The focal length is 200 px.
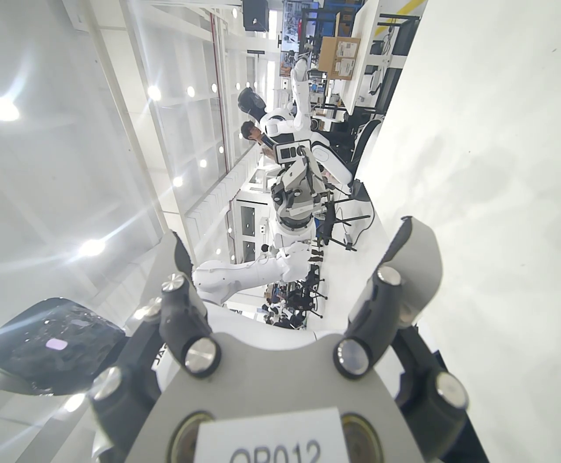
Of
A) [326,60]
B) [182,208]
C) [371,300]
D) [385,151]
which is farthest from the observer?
[182,208]

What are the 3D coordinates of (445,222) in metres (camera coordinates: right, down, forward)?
(0.207, 0.006, 0.261)

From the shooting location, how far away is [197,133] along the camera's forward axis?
4315mm

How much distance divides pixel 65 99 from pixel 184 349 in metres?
3.69

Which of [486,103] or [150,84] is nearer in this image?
[486,103]

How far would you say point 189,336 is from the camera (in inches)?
2.53

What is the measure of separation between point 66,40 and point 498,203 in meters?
3.89

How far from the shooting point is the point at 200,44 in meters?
3.85

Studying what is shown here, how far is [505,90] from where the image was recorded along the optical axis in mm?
197

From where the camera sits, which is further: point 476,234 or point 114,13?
point 114,13

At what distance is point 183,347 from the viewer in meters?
0.06

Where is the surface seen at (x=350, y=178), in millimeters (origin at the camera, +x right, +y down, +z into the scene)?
(540, -363, 1782)

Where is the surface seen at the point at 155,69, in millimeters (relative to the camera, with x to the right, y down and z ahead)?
(-2116, -2318, 3037)

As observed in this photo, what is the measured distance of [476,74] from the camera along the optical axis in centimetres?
23.6

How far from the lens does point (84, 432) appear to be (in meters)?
2.58

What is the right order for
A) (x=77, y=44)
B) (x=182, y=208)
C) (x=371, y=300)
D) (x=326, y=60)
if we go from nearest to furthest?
(x=371, y=300), (x=326, y=60), (x=77, y=44), (x=182, y=208)

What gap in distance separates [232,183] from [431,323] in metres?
5.44

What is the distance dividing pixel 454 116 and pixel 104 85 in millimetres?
3994

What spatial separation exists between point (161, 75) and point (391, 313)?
4.43 m

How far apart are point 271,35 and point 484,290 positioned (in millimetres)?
5795

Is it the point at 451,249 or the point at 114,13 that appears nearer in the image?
the point at 451,249

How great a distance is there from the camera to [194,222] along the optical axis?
14.609 ft

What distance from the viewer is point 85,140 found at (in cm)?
255.1
